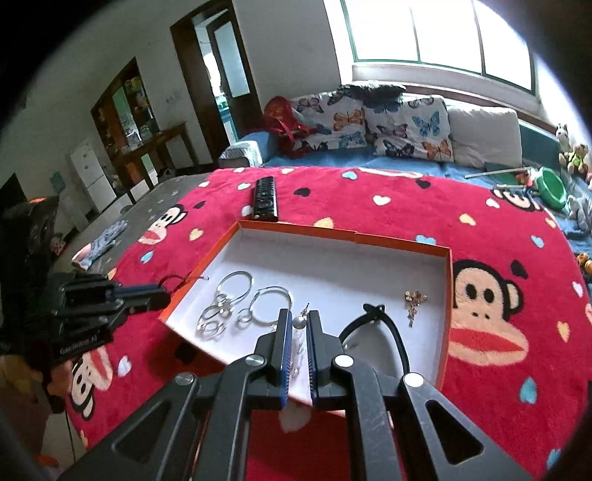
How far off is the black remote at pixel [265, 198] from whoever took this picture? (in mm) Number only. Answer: 395
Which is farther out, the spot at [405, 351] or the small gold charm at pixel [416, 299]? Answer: small gold charm at pixel [416, 299]
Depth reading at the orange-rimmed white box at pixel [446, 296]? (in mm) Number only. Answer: 190
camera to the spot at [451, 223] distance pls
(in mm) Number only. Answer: 283
